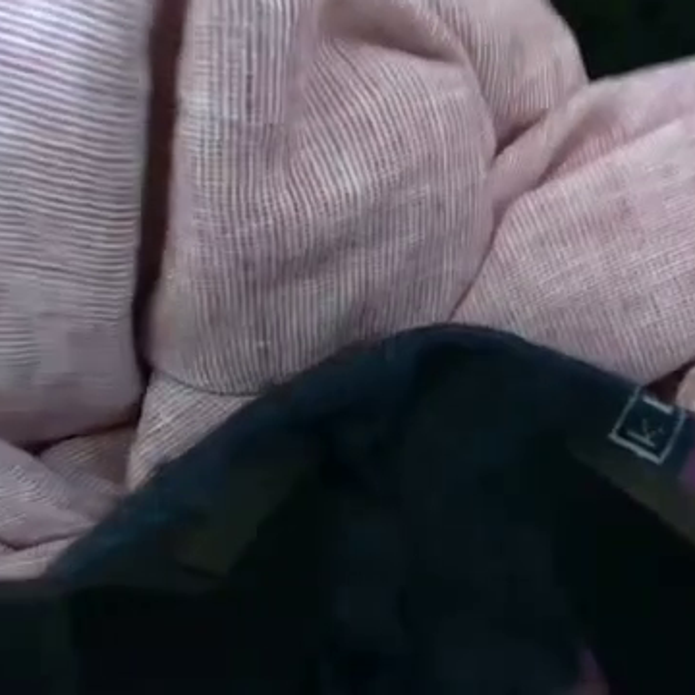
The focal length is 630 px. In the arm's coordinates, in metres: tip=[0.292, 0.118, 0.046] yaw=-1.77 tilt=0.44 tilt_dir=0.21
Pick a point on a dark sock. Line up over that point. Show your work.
Dark sock: pixel (419, 481)
Spot straight below the gripper: (444, 455)
Gap right in the image ≈ -0.004 m
Gap up in the image ≈ -0.003 m
Image right, in the arm's axes = (cos(yaw), sin(yaw)) = (cos(-1.77), sin(-1.77)) = (-0.198, -0.980)
Image up, in the arm's axes = (-sin(yaw), cos(yaw)) = (0.980, -0.198)
Move = gap right × image right + gap up × image up = -0.004 × (-0.198, -0.980) + (-0.003) × (0.980, -0.198) = (-0.002, 0.005) m
New position = tip + move = (0.292, 0.118) + (-0.002, 0.005) = (0.290, 0.123) m
Length of the move = √((-0.002)² + 0.005²) = 0.005 m
Lined up already (within 0.02 m)? 0.005 < 0.02, so yes
